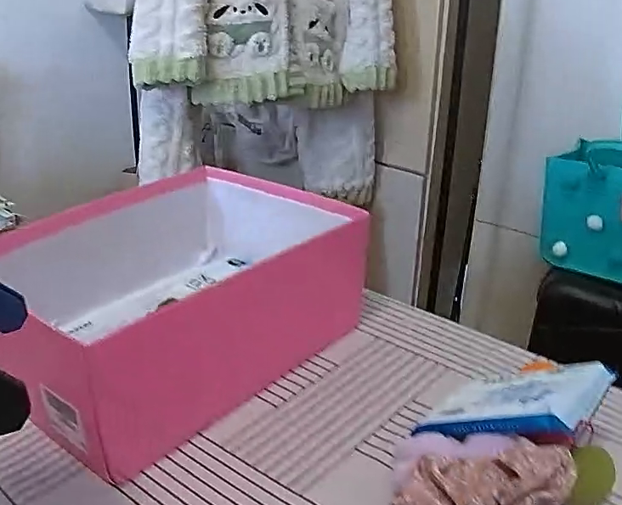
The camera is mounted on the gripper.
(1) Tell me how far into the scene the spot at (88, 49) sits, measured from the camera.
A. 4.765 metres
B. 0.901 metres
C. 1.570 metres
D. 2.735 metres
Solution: C
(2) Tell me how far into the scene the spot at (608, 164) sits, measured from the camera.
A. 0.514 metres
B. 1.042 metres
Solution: B
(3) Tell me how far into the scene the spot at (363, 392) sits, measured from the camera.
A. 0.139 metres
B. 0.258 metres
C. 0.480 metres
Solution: C
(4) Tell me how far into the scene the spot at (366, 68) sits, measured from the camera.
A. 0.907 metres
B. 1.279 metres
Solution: B
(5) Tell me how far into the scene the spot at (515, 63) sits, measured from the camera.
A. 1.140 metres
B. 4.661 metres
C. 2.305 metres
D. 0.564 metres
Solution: A
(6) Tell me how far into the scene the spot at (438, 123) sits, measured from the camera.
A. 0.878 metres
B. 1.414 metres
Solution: B
